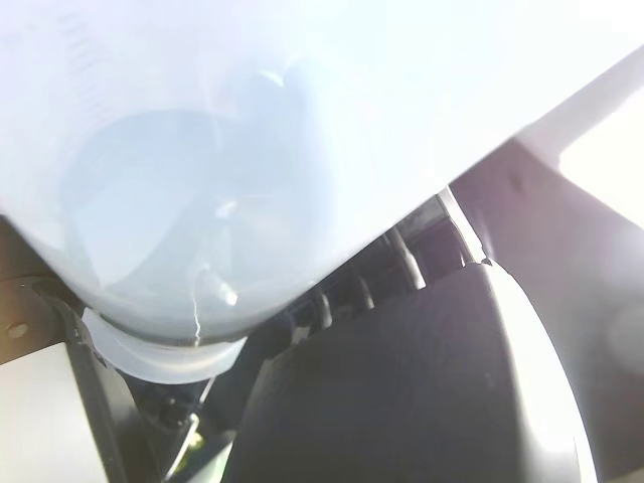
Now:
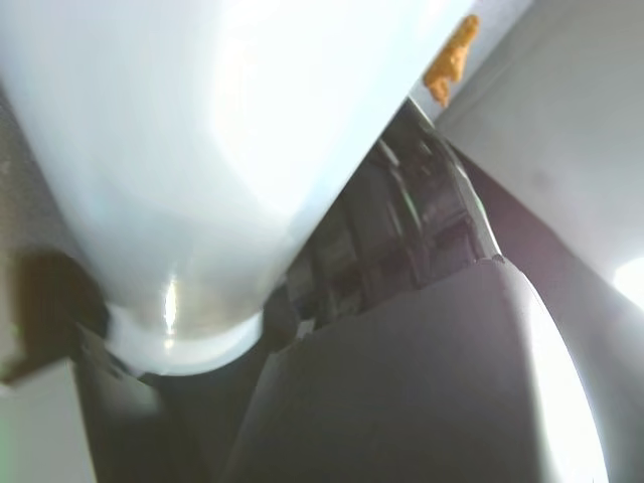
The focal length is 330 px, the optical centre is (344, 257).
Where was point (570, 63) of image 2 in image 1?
out of view
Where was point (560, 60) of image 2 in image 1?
out of view
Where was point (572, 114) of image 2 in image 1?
out of view
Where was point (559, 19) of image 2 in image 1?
out of view
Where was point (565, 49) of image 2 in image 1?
out of view
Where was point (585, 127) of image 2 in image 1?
out of view
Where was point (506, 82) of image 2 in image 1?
out of view
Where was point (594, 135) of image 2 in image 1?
out of view
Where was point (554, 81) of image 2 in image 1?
out of view
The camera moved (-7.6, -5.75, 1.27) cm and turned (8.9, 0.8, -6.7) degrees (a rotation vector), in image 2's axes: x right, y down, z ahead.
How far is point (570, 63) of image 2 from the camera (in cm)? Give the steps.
In image 1: out of view, so can't triangulate
Estimated depth ≈ 36.3 cm
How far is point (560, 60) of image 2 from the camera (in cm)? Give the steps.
In image 1: out of view, so can't triangulate
Estimated depth ≈ 36.8 cm
